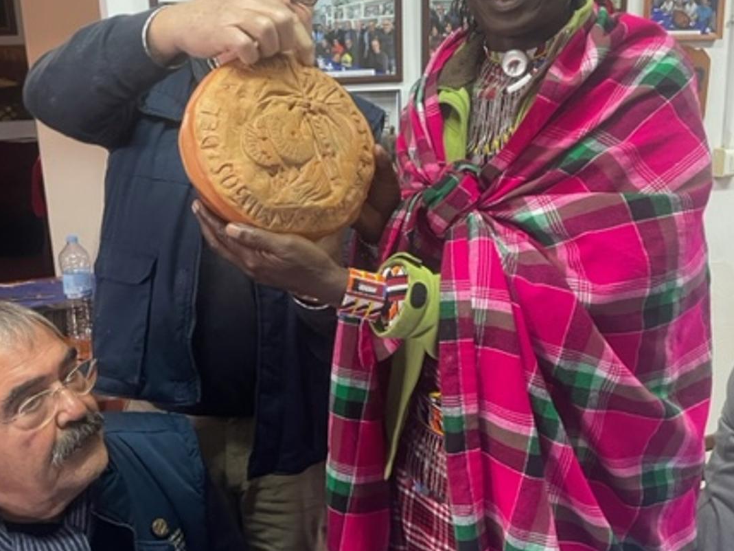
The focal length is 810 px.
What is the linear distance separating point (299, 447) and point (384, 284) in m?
0.43

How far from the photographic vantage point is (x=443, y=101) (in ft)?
3.31

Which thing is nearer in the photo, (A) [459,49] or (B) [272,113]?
(B) [272,113]

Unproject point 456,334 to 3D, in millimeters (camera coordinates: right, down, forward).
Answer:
(94, 62, 852)

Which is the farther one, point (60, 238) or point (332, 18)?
point (60, 238)

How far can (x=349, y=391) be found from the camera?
99 cm

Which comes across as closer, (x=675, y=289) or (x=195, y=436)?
(x=675, y=289)

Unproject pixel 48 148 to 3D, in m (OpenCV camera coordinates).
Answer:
(-0.93, -0.37, 2.38)

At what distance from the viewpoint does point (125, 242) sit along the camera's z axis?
1.12 metres

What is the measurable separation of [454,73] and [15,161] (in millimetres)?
3689

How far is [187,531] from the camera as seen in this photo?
3.68ft

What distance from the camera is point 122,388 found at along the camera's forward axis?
1140 millimetres

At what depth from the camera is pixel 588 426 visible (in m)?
0.87

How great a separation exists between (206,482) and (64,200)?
1.50 meters

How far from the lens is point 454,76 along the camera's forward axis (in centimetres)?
102

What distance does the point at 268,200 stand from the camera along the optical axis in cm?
81

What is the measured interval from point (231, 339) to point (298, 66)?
424 mm

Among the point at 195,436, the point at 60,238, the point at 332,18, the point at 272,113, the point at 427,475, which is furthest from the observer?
the point at 60,238

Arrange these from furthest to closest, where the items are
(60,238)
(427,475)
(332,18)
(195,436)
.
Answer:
(60,238) > (332,18) > (195,436) > (427,475)

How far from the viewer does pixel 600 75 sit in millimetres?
880

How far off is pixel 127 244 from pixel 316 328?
29 cm

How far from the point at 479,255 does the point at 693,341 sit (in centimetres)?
28

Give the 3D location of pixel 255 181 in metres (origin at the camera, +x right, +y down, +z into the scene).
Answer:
(-0.11, -0.09, 0.80)
